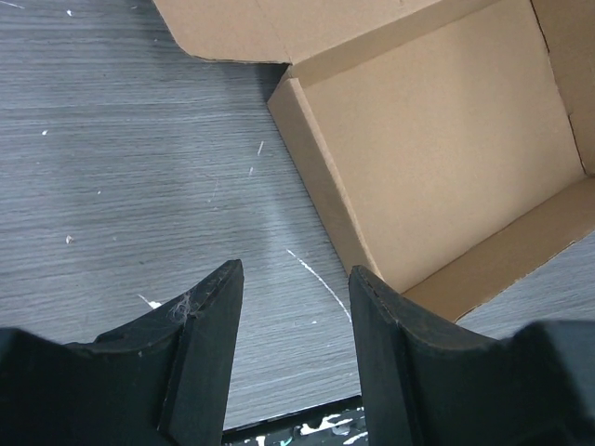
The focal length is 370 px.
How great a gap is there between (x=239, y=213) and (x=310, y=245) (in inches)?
2.29

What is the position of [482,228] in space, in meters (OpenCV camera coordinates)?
(0.161, 0.003, 0.315)

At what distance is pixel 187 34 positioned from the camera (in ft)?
0.565

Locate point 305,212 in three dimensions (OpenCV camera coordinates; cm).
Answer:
(0.5, -0.9, 26.7)

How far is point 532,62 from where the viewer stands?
12.49 inches

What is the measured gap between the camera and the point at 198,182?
24.4cm

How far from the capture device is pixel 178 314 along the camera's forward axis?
3.54 inches

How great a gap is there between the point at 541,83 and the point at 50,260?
0.412 m

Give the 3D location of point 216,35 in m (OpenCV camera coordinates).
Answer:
(-0.040, -0.093, 0.177)

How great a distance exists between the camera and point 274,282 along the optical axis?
0.869 feet

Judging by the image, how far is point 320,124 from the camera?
10.40 inches

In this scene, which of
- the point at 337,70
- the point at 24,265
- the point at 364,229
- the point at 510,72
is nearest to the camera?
the point at 24,265

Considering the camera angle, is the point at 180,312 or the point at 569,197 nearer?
the point at 180,312

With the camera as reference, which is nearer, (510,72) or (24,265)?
(24,265)

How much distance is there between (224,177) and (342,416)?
209 mm

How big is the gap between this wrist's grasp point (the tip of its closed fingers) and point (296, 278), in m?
0.122

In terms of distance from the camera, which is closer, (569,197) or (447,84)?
(447,84)

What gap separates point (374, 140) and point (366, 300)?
0.637ft

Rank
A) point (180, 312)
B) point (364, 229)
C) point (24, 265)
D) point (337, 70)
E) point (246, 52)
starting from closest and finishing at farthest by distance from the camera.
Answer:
1. point (180, 312)
2. point (246, 52)
3. point (24, 265)
4. point (337, 70)
5. point (364, 229)

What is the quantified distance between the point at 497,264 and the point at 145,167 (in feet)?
0.863

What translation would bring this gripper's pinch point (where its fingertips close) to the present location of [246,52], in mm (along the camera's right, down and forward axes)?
(-24, -104, 33)

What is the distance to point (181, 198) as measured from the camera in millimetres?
241

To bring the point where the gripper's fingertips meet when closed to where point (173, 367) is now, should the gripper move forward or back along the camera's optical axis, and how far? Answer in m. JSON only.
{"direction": "back", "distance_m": 0.081}

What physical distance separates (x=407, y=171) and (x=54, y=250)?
0.831 feet

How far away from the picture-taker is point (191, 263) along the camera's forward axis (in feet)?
0.809

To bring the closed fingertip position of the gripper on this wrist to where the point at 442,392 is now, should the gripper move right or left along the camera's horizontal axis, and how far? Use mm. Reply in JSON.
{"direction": "right", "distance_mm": 24}

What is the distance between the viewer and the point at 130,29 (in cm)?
22.4
